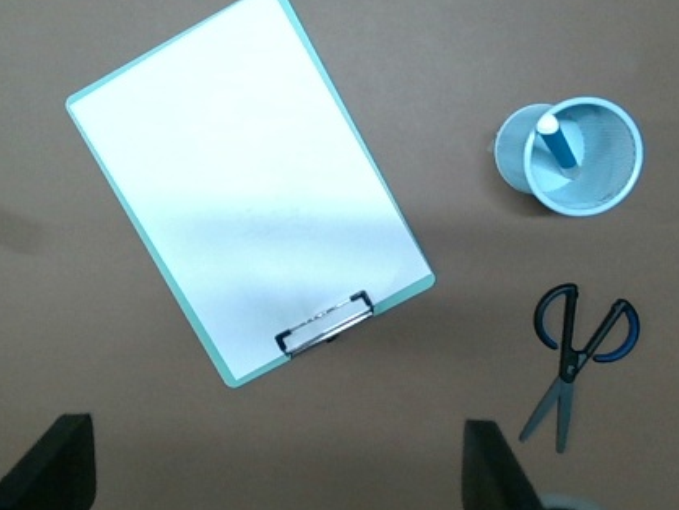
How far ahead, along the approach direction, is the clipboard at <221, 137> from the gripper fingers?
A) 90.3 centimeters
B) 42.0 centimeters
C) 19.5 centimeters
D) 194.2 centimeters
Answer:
B
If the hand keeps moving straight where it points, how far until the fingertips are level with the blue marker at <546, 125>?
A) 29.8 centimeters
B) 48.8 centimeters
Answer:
A
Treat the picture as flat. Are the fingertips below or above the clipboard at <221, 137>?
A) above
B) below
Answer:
B
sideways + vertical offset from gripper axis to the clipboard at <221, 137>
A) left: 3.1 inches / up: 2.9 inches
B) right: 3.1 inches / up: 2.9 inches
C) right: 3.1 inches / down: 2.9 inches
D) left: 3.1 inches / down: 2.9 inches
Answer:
A
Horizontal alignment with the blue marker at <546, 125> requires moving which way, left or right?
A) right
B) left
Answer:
A
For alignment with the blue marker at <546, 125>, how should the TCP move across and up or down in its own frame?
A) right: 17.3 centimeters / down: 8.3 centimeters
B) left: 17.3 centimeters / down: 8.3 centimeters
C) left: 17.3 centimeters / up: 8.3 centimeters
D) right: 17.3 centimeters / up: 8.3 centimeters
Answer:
D
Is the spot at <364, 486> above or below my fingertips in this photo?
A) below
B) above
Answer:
A
